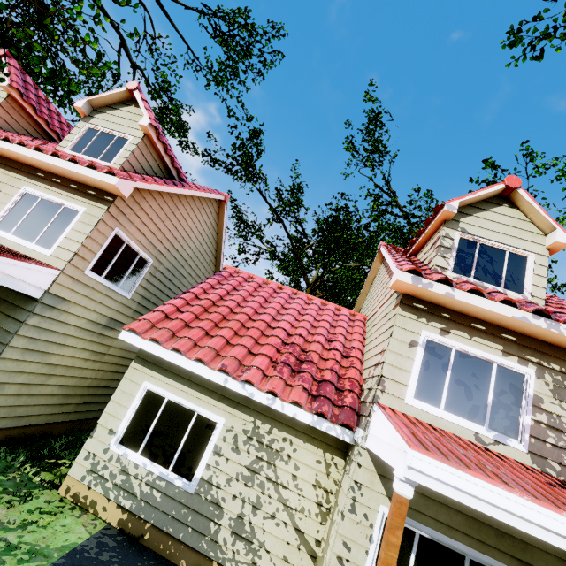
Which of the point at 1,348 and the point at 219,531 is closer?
the point at 219,531

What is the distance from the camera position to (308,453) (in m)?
5.57

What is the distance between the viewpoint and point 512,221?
20.4ft

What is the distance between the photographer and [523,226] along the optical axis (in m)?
6.14

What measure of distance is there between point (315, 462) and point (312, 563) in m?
1.52

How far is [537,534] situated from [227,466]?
467cm

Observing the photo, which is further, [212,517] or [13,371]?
[13,371]

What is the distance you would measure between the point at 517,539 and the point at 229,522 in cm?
465

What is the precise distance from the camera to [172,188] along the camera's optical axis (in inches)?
333

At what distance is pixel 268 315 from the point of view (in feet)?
26.1

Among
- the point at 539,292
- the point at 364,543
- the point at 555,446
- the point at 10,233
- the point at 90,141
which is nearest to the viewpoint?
the point at 364,543

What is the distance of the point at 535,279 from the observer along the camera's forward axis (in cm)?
570

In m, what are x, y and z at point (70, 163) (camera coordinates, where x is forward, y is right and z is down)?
(6.84, -5.14, -2.90)

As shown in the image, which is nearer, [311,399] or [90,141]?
[311,399]

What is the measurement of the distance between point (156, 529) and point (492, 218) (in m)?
9.25

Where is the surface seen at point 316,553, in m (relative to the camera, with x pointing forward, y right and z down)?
(5.00, 0.59, 4.77)

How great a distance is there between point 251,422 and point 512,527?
14.7 ft

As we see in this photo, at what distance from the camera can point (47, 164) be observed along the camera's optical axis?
6988 mm

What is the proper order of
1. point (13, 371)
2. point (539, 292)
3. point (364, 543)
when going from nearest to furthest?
point (364, 543), point (539, 292), point (13, 371)

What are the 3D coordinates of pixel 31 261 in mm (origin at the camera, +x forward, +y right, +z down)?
(5875, -5223, -450)

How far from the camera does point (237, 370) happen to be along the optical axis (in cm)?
587

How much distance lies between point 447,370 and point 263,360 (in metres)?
3.61

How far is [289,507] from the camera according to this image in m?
5.27
